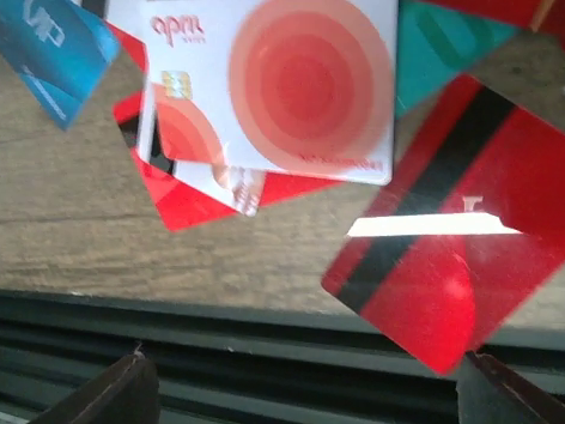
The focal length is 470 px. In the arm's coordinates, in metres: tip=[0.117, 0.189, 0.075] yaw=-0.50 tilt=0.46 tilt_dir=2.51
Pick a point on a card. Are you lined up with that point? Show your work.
Card: pixel (492, 198)
Where the gripper would land: (399, 255)
Offset right in the image ≈ 0.025 m
Offset up in the image ≈ 0.023 m
Image right, in the arm's axes = (cos(yaw), sin(yaw)) = (cos(-0.50), sin(-0.50)) = (0.878, -0.479)
Image up, in the arm's axes = (-sin(yaw), cos(yaw)) = (0.479, 0.878)
Move = offset right × image right + offset up × image up = 0.025 × (0.878, -0.479) + 0.023 × (0.479, 0.878) = (0.033, 0.008) m
Goal = tip + move = (0.117, 0.189) + (0.033, 0.008) = (0.150, 0.197) m
Distance to move = √(0.033² + 0.008²) = 0.034 m
Lined up (within 0.02 m)? 0.034 ≥ 0.02, so no
